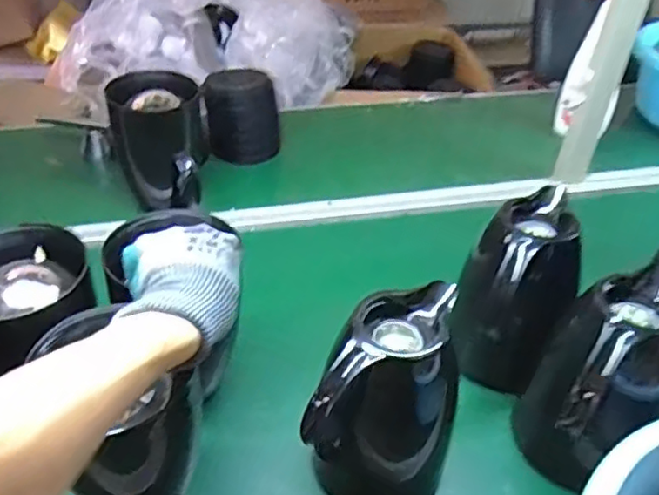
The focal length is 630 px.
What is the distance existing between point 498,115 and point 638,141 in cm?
46.6

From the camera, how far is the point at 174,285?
17.50 inches

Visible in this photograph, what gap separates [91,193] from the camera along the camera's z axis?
1.062m

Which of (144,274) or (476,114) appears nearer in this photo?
(144,274)

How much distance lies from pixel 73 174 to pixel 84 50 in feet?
2.505

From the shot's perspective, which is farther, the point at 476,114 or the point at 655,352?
the point at 476,114

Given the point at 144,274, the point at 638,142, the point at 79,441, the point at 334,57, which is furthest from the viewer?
the point at 334,57

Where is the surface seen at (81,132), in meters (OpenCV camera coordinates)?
(-0.421, -0.196, 1.041)

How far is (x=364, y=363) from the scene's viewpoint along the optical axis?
482 mm

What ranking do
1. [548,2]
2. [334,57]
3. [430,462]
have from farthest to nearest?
[548,2], [334,57], [430,462]

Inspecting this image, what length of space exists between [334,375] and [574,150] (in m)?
0.731

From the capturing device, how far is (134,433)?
20.08 inches

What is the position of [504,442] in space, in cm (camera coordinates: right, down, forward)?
(18.7, 20.8, 68.3)

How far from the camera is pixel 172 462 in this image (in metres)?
0.531

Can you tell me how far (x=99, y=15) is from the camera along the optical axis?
171.6 cm

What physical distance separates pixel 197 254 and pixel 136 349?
11.7 cm

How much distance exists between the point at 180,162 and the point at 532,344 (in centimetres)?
51.4

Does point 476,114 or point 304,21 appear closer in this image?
point 476,114

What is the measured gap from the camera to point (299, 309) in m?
0.887

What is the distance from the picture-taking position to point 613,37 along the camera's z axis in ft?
3.018

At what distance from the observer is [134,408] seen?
48.8 cm

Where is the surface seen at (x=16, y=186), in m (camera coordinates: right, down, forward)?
(-0.488, -0.094, 0.950)

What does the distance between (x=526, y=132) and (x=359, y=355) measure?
0.726m
